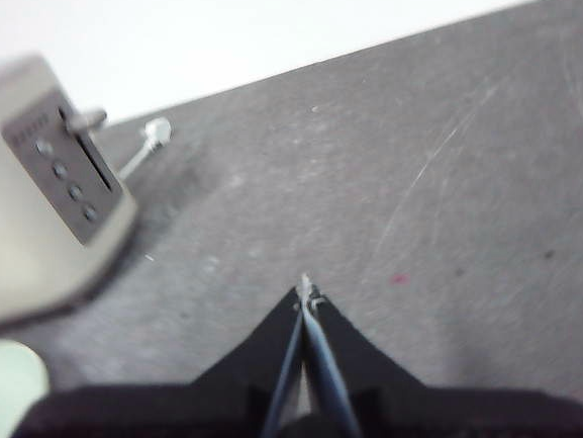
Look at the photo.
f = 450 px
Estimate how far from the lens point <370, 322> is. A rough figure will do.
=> 28 centimeters.
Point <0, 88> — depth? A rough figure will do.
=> 33 centimeters.
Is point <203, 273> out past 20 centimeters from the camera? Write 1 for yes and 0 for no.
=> 1
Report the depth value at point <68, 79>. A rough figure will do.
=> 82 centimeters.
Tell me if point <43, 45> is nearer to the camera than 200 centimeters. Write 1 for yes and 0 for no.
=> 1
